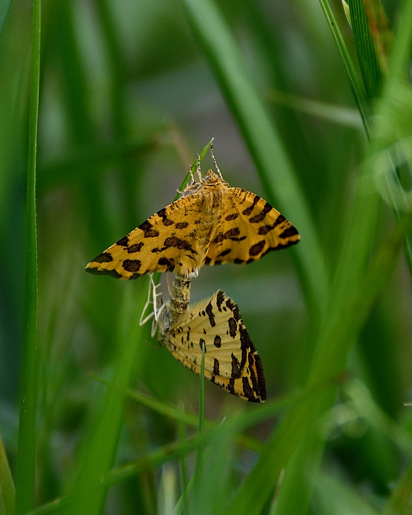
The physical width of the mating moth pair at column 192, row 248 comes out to 3.8 centimetres.
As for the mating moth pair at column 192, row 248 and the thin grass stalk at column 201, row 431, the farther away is the mating moth pair.
